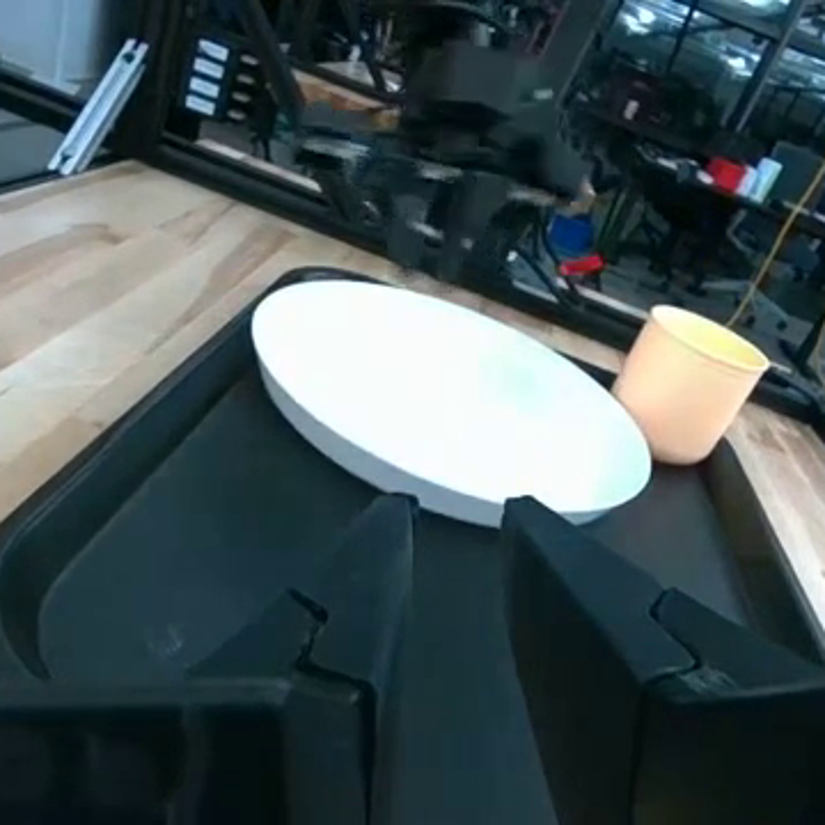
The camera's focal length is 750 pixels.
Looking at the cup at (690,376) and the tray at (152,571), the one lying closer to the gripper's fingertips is the tray.
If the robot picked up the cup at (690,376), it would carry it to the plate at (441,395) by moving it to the left in the frame.
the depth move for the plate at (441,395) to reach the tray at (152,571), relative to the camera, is closer
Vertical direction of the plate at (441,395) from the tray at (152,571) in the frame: up
